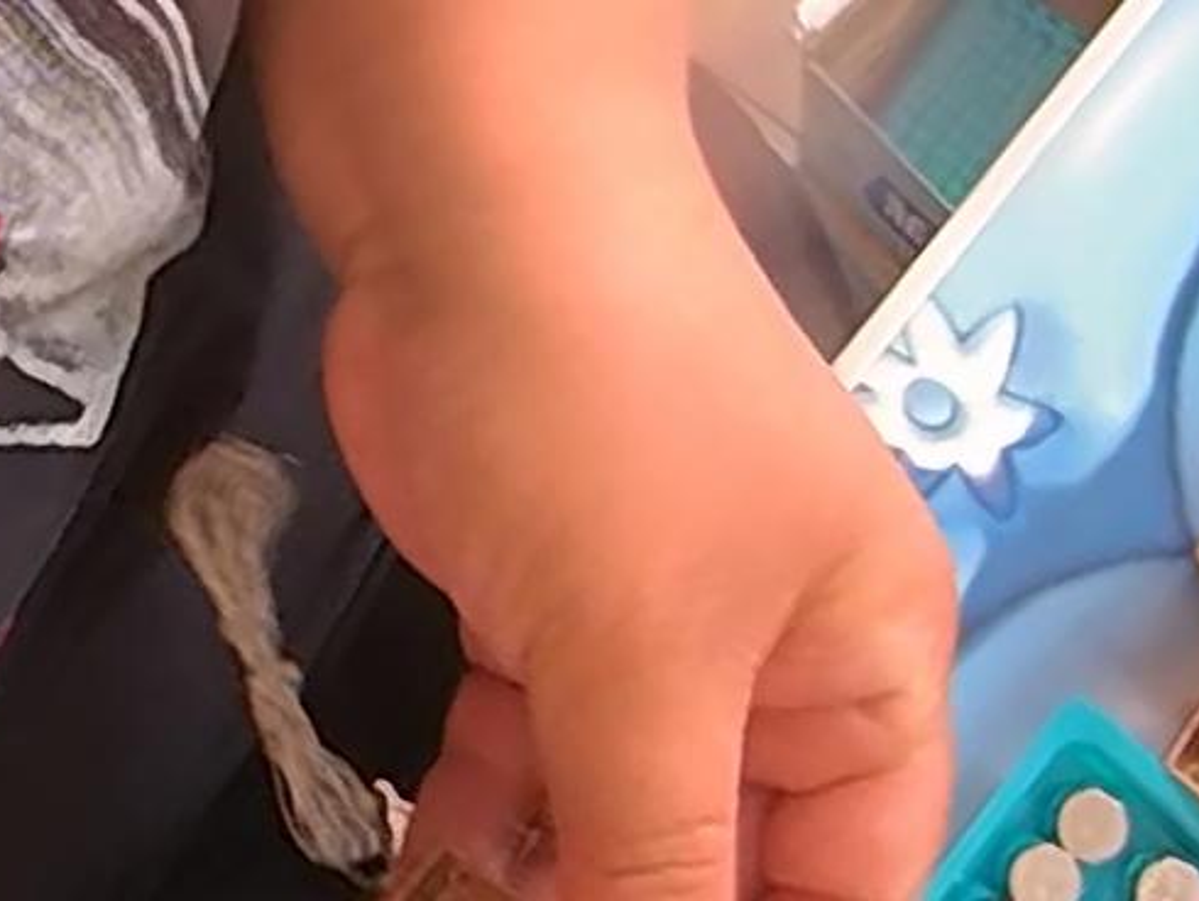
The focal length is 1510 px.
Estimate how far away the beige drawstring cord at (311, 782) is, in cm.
23.3
